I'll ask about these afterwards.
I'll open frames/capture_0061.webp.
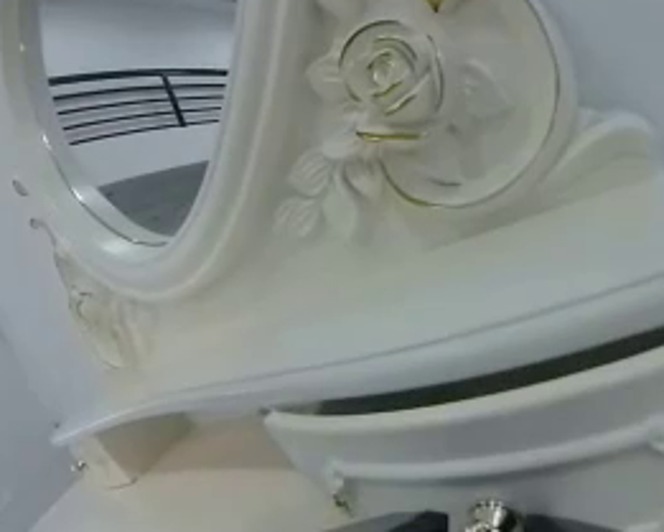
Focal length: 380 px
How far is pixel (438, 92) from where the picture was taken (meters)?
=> Approx. 0.187m
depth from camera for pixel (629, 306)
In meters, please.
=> Approx. 0.066m
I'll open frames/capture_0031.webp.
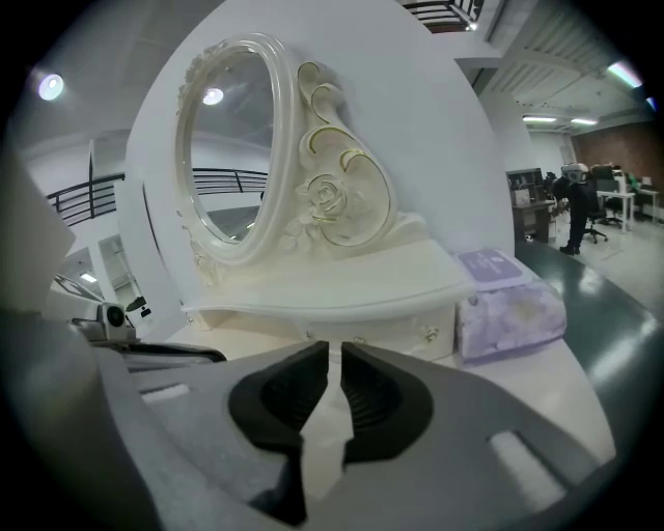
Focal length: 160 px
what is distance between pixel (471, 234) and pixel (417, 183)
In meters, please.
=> Approx. 0.113m
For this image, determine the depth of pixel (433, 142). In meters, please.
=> Approx. 0.164m
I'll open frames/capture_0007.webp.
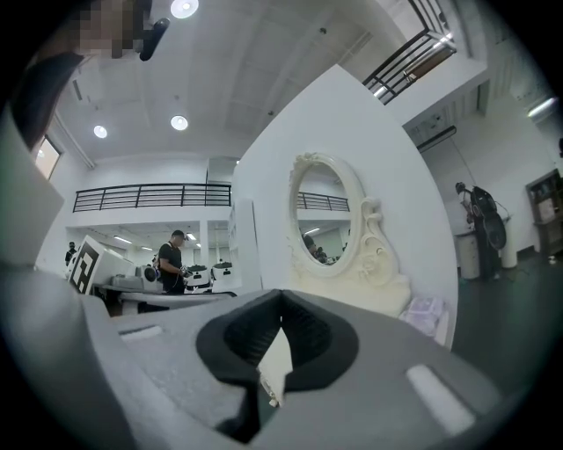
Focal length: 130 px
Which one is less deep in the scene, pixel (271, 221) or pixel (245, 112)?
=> Pixel (271, 221)
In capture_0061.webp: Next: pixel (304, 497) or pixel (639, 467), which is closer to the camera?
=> Pixel (639, 467)
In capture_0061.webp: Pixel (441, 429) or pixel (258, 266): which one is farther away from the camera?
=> Pixel (258, 266)
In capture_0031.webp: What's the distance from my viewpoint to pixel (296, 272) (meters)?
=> Approx. 0.299m
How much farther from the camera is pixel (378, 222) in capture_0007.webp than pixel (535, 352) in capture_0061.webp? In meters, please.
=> 0.342m
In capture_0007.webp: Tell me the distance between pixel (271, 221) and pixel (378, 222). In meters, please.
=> Approx. 0.951m
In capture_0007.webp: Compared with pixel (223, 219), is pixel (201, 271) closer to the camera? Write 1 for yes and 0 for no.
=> 1
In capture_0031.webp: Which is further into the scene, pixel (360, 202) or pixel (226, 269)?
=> Pixel (226, 269)
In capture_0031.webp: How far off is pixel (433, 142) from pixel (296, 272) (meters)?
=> Approx. 0.316m
